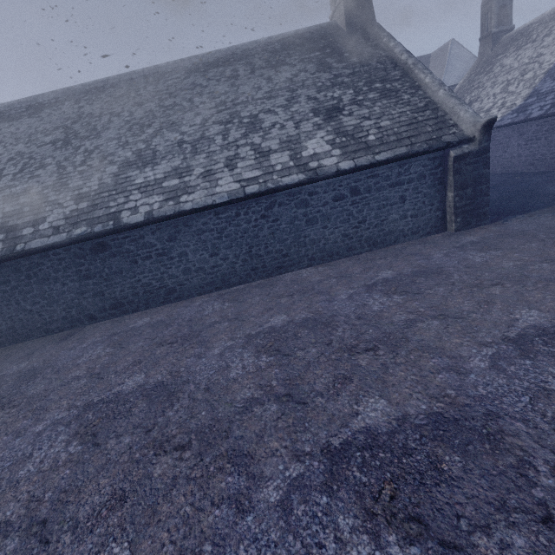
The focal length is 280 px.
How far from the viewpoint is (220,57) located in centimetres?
1256

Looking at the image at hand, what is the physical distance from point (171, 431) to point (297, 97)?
11.4 meters

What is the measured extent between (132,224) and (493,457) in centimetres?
940

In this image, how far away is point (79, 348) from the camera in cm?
792

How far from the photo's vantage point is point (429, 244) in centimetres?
895

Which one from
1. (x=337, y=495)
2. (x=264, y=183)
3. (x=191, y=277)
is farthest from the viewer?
(x=191, y=277)

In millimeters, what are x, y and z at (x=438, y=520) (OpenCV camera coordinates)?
(1440, 2178, 2484)

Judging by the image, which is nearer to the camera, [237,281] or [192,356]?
[192,356]

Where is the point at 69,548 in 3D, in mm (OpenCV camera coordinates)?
(-2245, 2930, 3000)

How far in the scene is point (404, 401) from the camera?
3.71m

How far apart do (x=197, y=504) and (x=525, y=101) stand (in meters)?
23.9

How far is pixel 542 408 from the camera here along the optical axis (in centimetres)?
319

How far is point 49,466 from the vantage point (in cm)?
414

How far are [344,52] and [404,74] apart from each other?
9.23 feet

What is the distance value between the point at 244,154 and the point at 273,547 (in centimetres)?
959

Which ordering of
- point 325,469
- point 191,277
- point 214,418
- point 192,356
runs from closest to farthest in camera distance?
point 325,469
point 214,418
point 192,356
point 191,277

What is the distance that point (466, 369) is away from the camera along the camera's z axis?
3963 mm

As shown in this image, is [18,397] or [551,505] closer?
[551,505]

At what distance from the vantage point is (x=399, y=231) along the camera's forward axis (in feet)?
31.6

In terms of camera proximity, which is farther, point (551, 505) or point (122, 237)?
point (122, 237)

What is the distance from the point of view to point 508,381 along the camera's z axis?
3.63 metres

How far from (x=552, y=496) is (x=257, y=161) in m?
9.38

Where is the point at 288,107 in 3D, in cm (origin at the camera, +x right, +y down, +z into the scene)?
(40, -628, 1028)
